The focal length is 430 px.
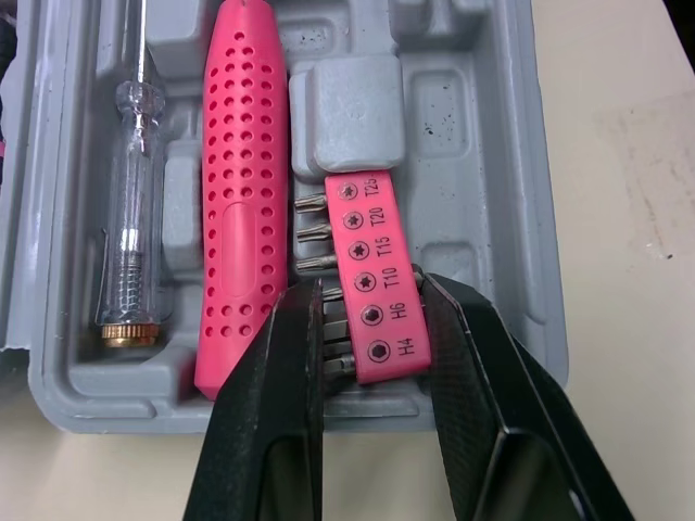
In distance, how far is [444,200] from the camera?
10.8cm

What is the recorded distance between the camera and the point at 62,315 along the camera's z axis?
0.093 meters

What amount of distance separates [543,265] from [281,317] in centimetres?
5.6

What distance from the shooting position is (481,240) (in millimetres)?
108

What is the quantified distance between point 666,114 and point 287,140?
0.345 feet

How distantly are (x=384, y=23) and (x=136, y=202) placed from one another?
8.1cm

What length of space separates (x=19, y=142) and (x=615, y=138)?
0.506 feet

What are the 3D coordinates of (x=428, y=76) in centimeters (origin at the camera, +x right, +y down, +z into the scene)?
(2.1, -4.8, 10.9)

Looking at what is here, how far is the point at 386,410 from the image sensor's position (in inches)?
3.56

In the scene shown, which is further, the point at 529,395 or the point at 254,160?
the point at 254,160

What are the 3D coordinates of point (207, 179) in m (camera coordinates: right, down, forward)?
(-0.033, -0.019, 0.101)

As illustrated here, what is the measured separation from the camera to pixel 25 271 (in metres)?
0.096

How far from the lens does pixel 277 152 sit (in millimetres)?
102

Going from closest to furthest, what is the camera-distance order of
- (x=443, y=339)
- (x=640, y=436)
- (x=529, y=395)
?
(x=529, y=395) → (x=443, y=339) → (x=640, y=436)

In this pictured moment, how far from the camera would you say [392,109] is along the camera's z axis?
0.097 metres

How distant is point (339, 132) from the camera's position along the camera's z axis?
0.318 ft

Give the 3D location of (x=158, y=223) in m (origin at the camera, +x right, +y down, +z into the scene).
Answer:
(-0.049, -0.010, 0.110)

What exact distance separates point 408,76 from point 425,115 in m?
0.012

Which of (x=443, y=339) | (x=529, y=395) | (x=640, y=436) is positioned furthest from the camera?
(x=640, y=436)

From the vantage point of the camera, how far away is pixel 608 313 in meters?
0.110

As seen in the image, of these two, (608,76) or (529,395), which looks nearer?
(529,395)

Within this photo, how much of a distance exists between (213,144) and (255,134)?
0.011m

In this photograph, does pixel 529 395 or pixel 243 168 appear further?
pixel 243 168
